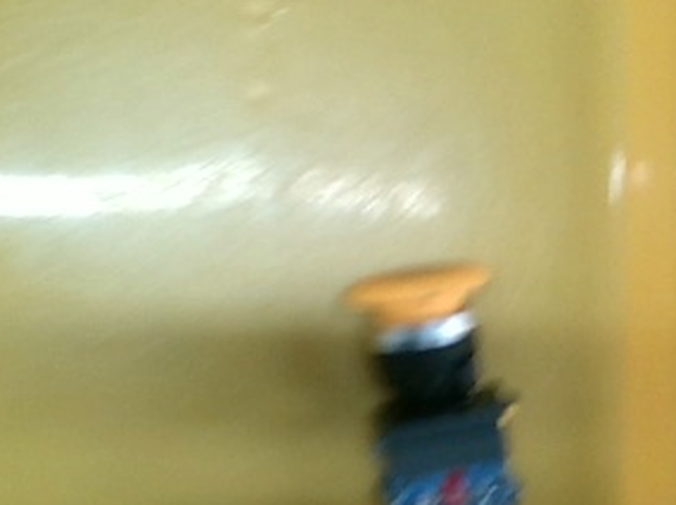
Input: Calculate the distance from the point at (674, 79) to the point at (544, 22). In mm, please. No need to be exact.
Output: Approx. 43 millimetres.
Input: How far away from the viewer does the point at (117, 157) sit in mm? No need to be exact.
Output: Approx. 265 millimetres.
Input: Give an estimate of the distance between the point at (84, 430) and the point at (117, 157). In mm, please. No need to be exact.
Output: Approx. 77 millimetres.
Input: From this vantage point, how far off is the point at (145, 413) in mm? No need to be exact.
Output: Approx. 264 millimetres.
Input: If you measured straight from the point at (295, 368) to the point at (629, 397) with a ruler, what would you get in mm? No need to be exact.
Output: Approx. 101 millimetres.
